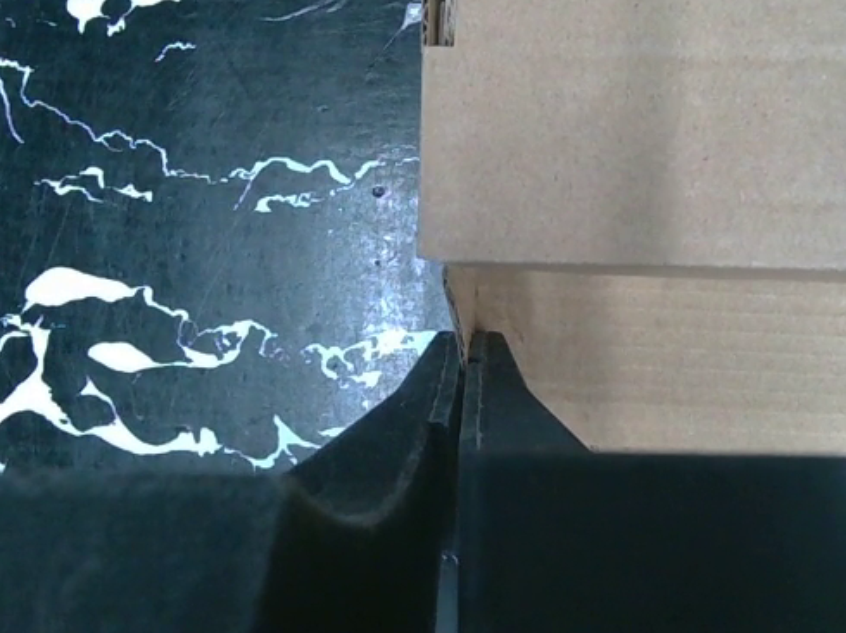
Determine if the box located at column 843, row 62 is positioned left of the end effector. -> no
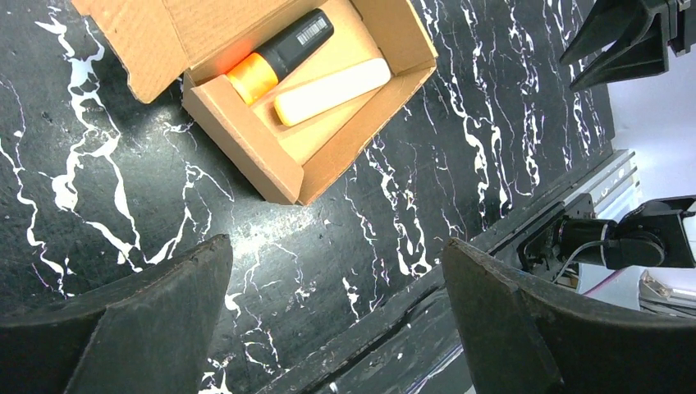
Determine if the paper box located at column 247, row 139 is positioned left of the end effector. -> yes
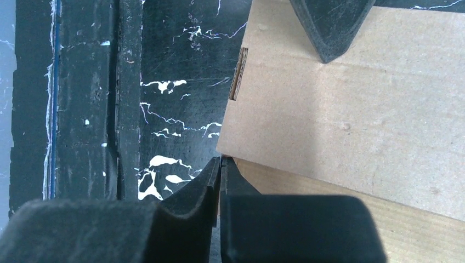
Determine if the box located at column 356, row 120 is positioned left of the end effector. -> no
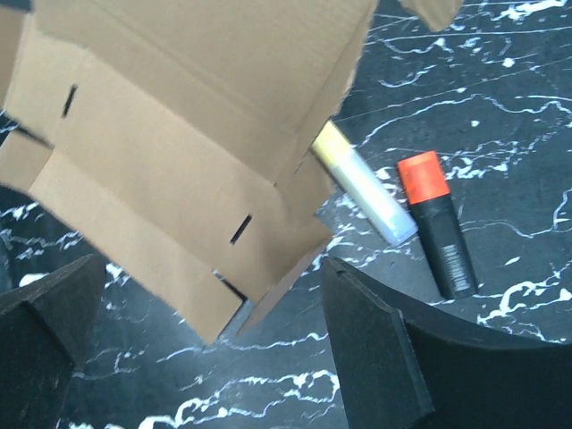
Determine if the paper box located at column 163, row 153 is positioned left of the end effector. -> yes
